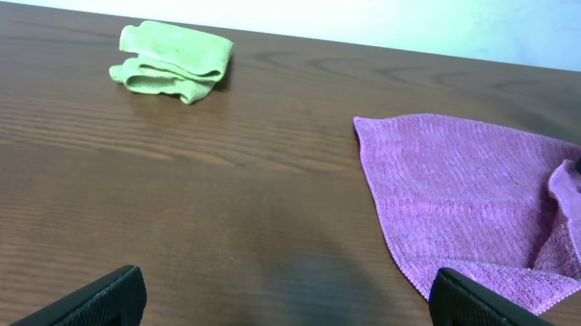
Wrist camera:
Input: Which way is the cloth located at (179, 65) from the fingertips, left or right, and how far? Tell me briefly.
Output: Just about 5.0 inches left.
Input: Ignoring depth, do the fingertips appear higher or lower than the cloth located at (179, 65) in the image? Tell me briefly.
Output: The fingertips are lower in the image.
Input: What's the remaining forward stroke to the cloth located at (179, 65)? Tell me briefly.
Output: 12.6 inches ahead.
